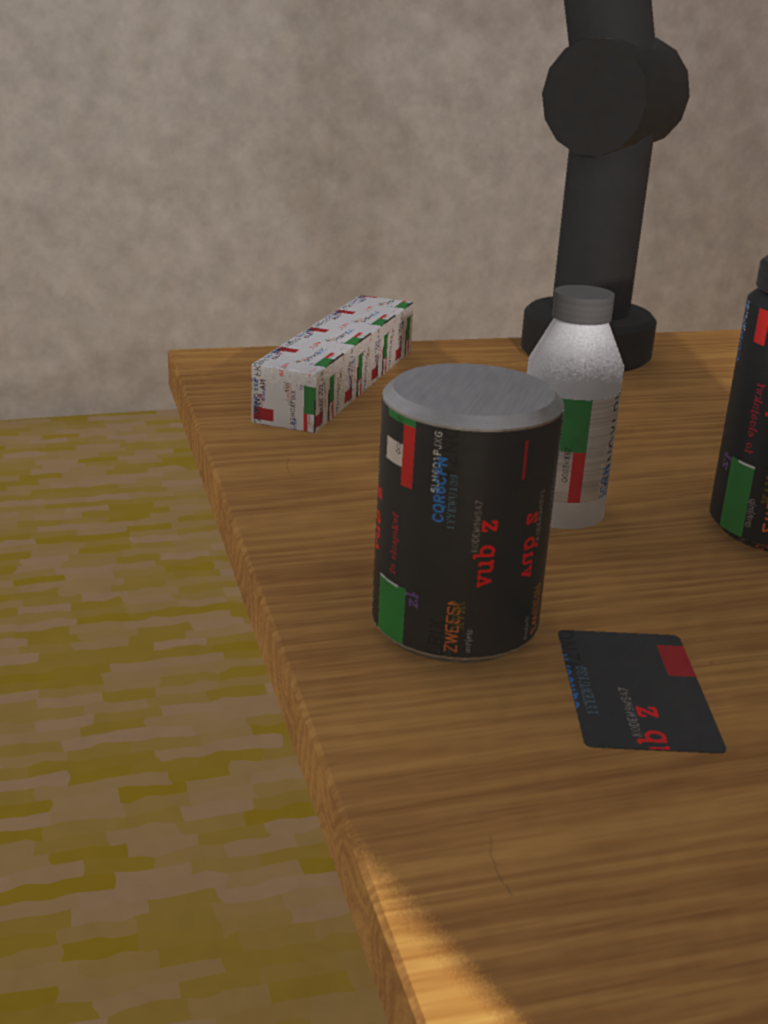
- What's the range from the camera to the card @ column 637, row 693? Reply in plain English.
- 47.1 cm or so.
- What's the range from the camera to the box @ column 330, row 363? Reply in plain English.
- 72.8 cm or so.
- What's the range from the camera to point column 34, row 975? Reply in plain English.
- 140.1 cm or so.
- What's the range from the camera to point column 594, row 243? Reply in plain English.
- 84.4 cm or so.
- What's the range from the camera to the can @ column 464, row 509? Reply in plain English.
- 45.4 cm or so.
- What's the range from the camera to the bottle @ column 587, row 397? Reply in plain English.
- 58.3 cm or so.
